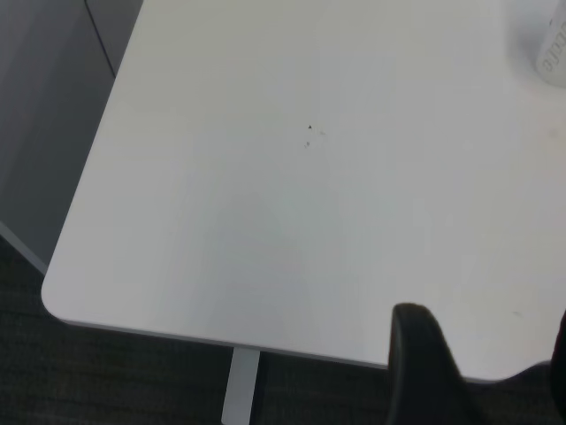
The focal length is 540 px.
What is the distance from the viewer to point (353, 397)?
1208mm

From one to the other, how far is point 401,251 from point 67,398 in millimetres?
1003

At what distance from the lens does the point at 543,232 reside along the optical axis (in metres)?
0.513

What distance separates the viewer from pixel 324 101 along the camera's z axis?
585 millimetres

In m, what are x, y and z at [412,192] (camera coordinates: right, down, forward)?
(0.121, -0.026, 0.534)

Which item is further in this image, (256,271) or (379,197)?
(379,197)

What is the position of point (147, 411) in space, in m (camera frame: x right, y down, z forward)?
(-0.313, 0.424, 1.205)

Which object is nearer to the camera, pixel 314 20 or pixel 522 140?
pixel 522 140

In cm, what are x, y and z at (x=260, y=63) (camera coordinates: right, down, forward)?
(-3.2, -17.5, 61.0)

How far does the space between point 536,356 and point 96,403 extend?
3.372 feet

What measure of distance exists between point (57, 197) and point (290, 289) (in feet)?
2.250

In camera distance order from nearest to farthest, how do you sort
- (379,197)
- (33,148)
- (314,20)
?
1. (379,197)
2. (314,20)
3. (33,148)

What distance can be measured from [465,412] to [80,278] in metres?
0.472

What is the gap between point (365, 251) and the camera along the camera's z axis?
50.6 cm

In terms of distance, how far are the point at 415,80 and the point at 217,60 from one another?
0.722 feet

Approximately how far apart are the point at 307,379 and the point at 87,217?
82.3 centimetres

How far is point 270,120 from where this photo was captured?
1.886 feet

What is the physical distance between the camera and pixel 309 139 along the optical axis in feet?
1.849

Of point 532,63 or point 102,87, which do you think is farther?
point 102,87

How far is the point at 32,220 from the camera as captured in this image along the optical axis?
3.118 feet

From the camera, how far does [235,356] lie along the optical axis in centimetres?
123.5

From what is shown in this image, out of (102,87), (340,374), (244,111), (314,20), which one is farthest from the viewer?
(340,374)

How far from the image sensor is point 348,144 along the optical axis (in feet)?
1.838
